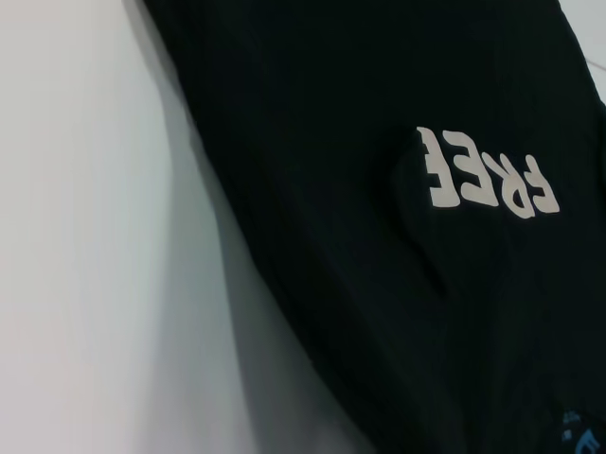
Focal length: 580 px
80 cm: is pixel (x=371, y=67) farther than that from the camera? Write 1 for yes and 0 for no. 0
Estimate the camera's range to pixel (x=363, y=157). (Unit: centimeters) 30.3 cm or so.
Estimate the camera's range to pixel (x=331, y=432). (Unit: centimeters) Around 23.2 cm.
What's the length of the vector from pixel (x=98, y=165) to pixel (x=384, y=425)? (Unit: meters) That's roughly 0.148 m.
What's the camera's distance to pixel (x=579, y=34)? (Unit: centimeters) I'd say 59.9 cm.
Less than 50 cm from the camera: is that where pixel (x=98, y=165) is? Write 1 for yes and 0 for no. 1
